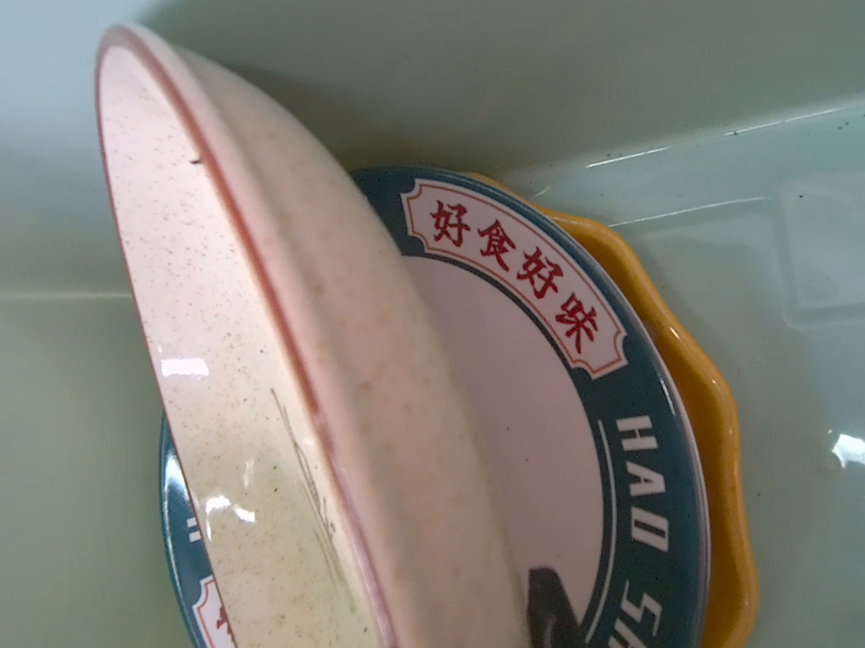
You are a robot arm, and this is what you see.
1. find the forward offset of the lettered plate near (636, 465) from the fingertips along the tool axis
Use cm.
4.1
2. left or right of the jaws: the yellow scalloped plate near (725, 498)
right
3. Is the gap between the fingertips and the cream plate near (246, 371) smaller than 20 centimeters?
yes
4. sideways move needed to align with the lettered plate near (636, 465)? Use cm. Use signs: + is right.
3.7
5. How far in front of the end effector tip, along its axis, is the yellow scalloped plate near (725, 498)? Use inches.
1.8
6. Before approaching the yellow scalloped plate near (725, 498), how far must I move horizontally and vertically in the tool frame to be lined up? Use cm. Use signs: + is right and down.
(6.3, 2.6)
